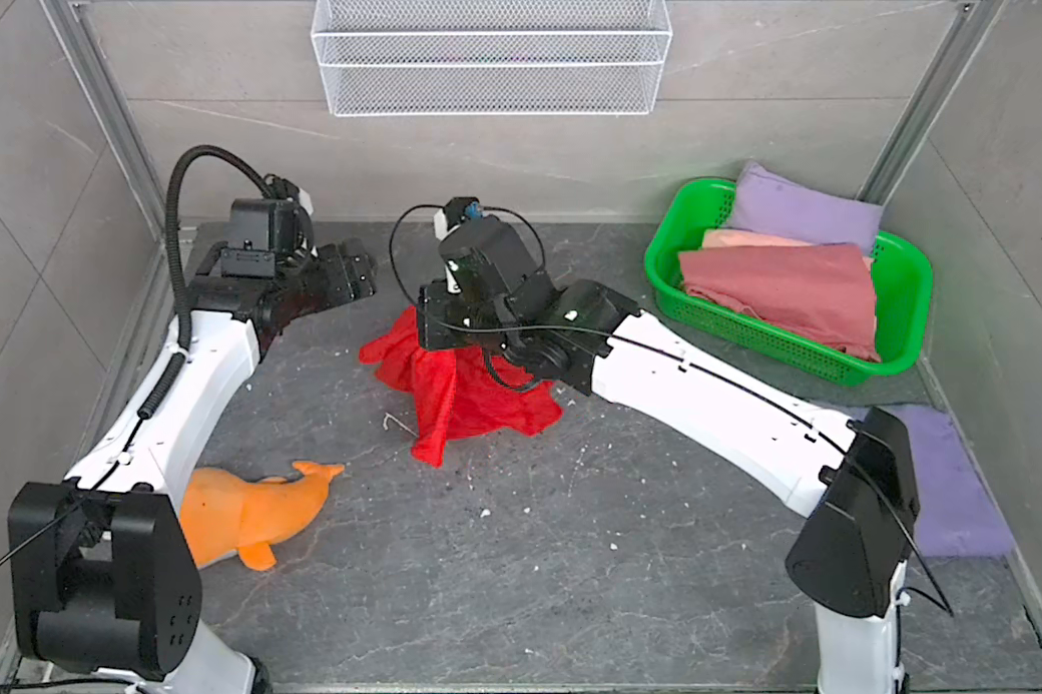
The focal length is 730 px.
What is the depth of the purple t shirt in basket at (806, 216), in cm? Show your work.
True size ≈ 22.4 cm
Edge pixels: (733, 189), (878, 242)
Size in pixels = √((878 − 733)² + (242 − 189)²) = 154 px
Distance from the camera = focal length × true size ÷ size in pixels = 730 × 22.4 ÷ 154 = 106.2 cm
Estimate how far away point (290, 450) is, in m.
0.964
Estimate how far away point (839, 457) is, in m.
0.481
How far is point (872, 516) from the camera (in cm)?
46.3
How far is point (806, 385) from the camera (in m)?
1.032
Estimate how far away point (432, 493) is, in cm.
93.1
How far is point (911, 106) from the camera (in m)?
1.083
